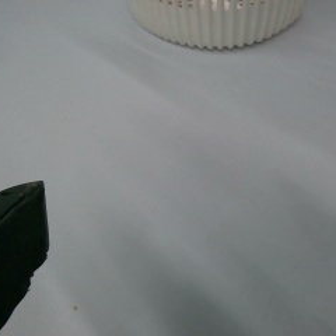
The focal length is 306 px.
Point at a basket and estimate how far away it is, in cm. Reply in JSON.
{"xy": [219, 21], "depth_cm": 20.0}
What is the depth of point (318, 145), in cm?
16.6
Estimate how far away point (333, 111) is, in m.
0.18
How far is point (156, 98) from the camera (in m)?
0.20
